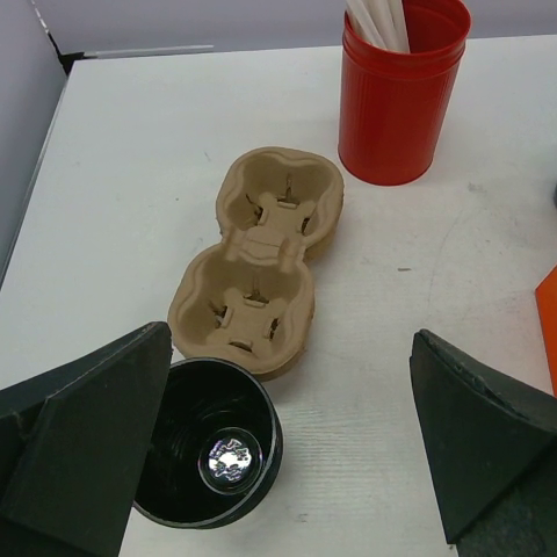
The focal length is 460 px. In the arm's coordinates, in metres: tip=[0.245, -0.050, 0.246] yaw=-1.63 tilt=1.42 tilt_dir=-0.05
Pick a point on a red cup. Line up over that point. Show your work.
Red cup: pixel (395, 93)
Where the gripper would land: (308, 462)
Gap right in the image ≈ 0.074 m
Gap up in the image ≈ 0.277 m
Image right, in the arm's axes = (cos(yaw), sin(yaw)) = (cos(-1.63), sin(-1.63)) = (-0.059, -0.998)
Image up, in the arm's axes = (-sin(yaw), cos(yaw)) = (0.998, -0.059)
Move = gap right * image right + gap up * image up = 0.074 * (-0.059, -0.998) + 0.277 * (0.998, -0.059) = (0.272, -0.090) m
New position = tip + move = (0.245, -0.050) + (0.272, -0.090) = (0.517, -0.140) m
Distance to move = sqrt(0.272^2 + (-0.090)^2) = 0.287 m
Already lined up (within 0.02 m)? 0.287 >= 0.02, so no
